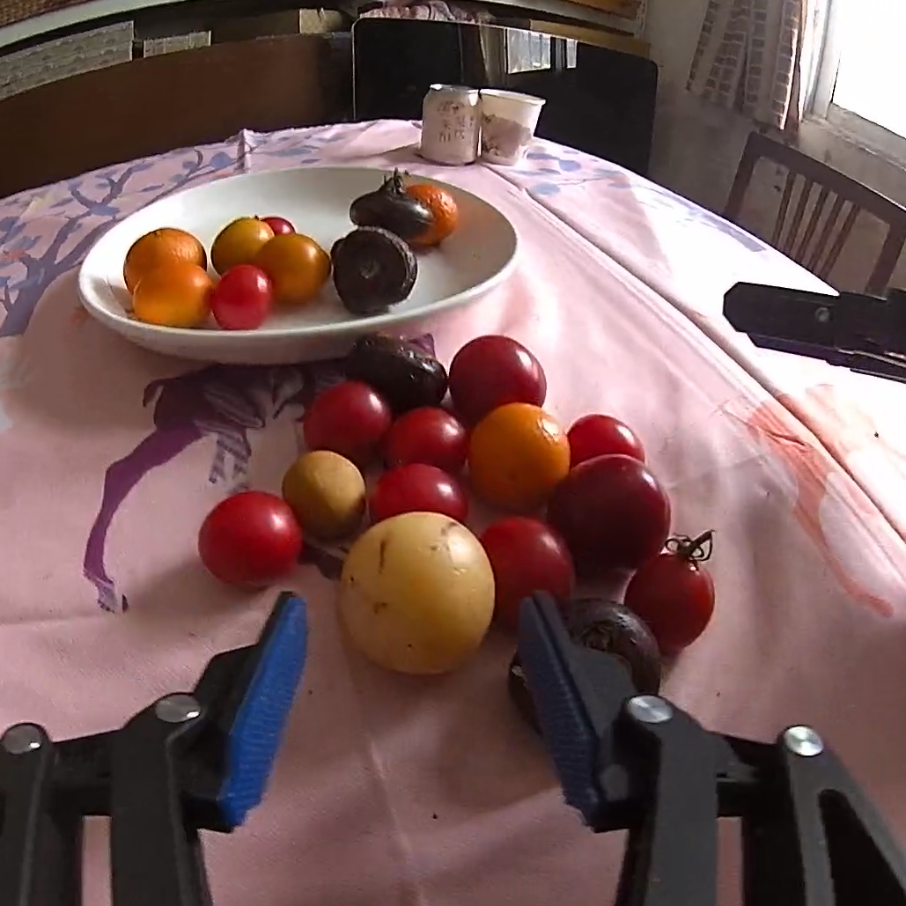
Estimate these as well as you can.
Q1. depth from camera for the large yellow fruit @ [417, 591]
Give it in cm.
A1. 12.6 centimetres

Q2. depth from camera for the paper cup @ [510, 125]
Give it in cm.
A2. 50.4 centimetres

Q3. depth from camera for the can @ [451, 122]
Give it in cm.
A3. 49.4 centimetres

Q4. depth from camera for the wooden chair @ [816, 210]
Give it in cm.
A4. 68.7 centimetres

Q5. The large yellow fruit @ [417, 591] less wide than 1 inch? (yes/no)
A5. no

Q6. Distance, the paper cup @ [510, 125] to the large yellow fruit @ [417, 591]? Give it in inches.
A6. 22.4 inches

